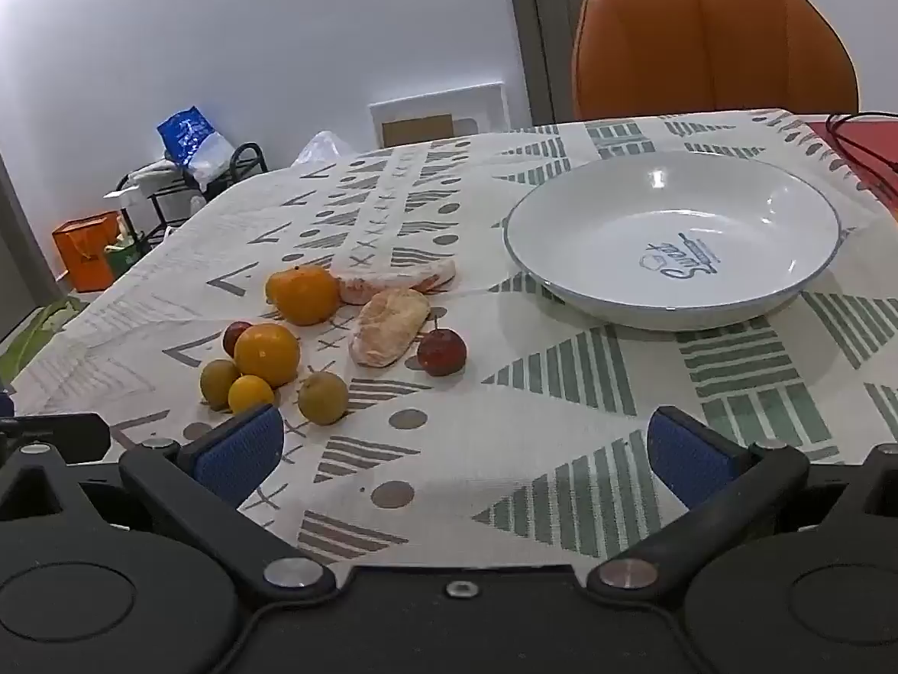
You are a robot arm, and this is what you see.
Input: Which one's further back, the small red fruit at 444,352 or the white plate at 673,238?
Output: The white plate
